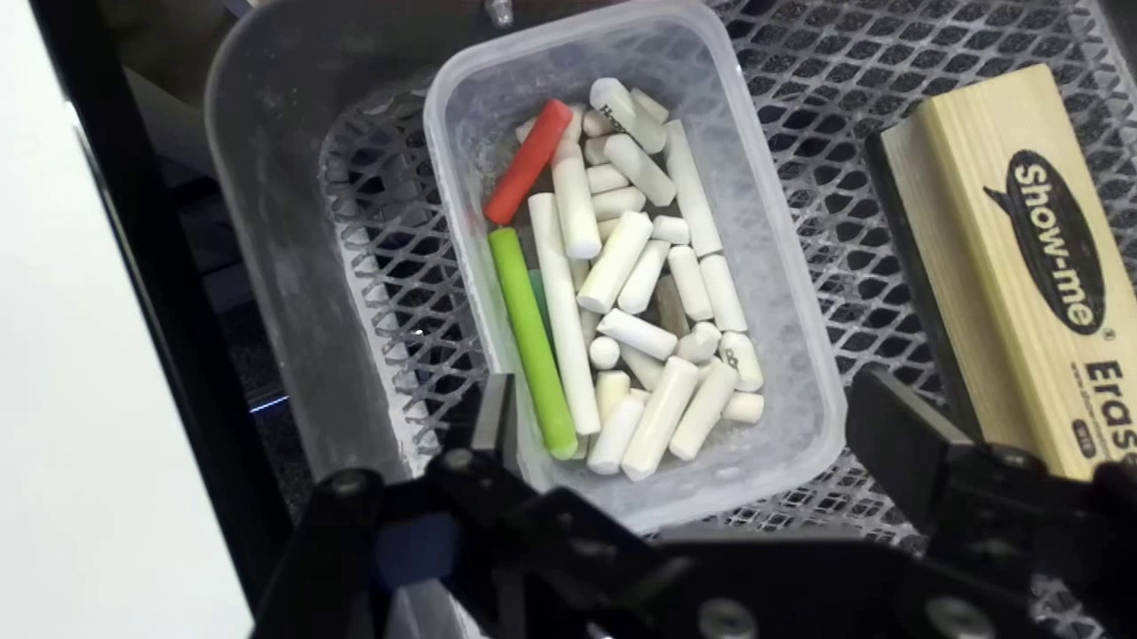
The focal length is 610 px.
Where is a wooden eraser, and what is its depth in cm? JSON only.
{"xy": [1004, 285], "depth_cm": 17.6}
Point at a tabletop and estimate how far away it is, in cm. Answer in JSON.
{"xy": [81, 373], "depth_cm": 13.0}
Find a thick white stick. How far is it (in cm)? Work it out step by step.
Location: (659, 418)
Endpoints: (632, 478), (687, 361)
Apparent size = sqrt((687 - 632)**2 + (478 - 361)**2) = 129 px
Physical size ~ 4.1 cm
Distance = focal length * physical size / apparent size = 610 * 4.1 / 129 = 19.4 cm
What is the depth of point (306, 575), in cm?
8.5
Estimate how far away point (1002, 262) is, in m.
0.177
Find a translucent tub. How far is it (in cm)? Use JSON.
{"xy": [790, 381], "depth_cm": 18.6}
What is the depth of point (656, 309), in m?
0.204
